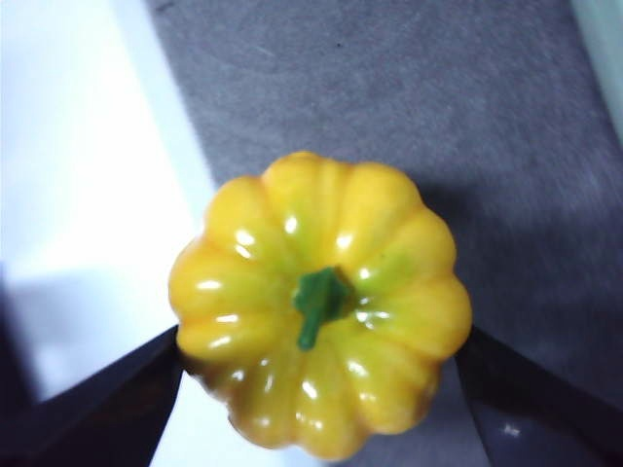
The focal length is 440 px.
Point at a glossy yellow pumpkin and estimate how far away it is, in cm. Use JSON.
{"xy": [319, 304], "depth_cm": 8.9}
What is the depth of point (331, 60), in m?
0.183
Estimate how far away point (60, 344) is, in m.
0.217
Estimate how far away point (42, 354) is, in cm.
22.0
